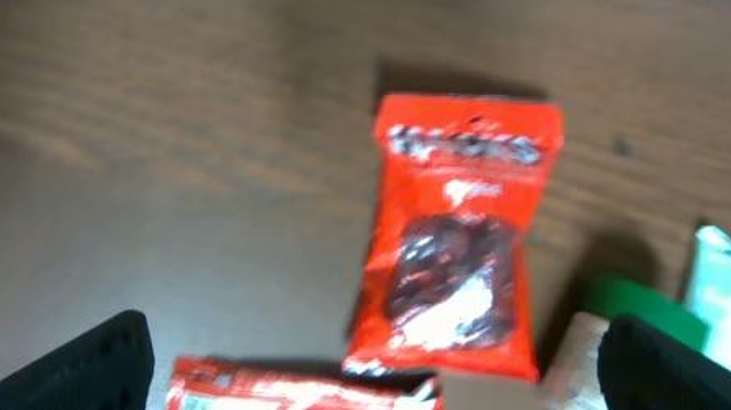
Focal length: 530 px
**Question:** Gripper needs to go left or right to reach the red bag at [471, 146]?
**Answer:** Right.

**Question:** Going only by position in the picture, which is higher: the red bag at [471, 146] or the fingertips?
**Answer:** The red bag at [471, 146].

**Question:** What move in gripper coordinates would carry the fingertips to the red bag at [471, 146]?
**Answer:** Right 5.6 centimetres, down 5.6 centimetres, forward 20.1 centimetres.

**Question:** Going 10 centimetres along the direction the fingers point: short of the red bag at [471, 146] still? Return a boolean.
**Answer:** True

